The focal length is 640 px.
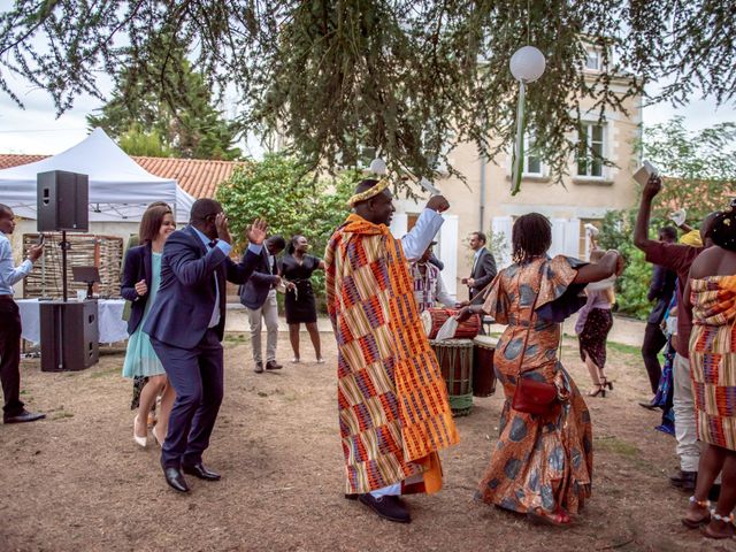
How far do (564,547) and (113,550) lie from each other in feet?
8.15

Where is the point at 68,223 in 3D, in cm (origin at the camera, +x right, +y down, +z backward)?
(-400, -70, -850)

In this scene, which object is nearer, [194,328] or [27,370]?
[194,328]

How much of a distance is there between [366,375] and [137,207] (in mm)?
9857

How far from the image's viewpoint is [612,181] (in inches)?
784

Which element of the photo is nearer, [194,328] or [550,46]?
[194,328]

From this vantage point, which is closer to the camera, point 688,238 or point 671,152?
point 688,238

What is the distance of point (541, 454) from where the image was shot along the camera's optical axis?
3818mm

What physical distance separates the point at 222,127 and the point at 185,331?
2754mm

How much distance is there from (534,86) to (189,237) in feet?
13.0

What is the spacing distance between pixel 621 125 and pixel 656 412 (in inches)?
598

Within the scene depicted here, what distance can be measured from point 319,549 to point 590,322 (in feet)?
16.4

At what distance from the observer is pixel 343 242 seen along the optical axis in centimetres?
392

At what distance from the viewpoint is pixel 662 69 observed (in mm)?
6344

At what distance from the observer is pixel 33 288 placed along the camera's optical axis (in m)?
10.9

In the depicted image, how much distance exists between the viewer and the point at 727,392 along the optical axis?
349cm

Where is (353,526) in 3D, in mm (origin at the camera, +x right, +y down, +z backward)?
(-86, 1493, -3799)

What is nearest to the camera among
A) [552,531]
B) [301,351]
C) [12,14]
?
[552,531]

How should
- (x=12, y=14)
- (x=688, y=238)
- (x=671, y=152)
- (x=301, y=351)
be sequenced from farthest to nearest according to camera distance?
1. (x=671, y=152)
2. (x=301, y=351)
3. (x=688, y=238)
4. (x=12, y=14)

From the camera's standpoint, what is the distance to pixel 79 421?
20.6 feet

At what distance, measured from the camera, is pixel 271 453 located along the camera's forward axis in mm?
5301

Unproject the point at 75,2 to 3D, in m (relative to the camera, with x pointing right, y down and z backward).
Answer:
(-2.18, -2.03, -4.74)

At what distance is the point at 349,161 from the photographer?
20.6ft
